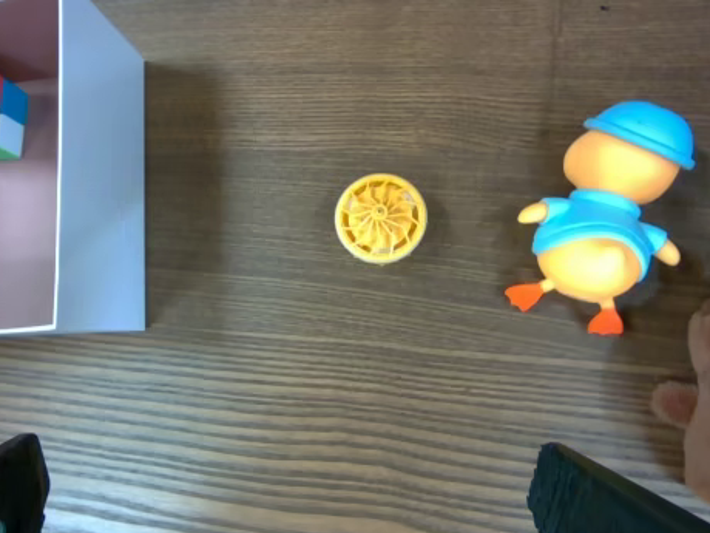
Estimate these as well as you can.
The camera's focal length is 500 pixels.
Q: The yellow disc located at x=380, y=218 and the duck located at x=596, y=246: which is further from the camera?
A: The yellow disc
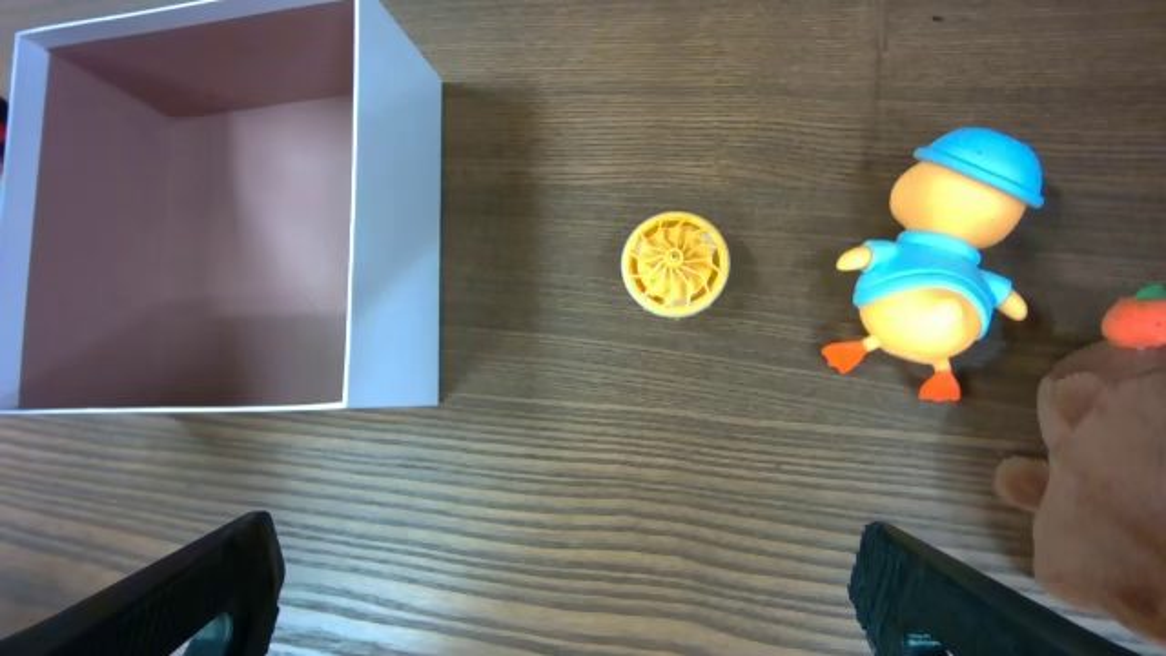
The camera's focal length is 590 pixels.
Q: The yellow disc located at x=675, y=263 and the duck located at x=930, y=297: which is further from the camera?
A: The yellow disc
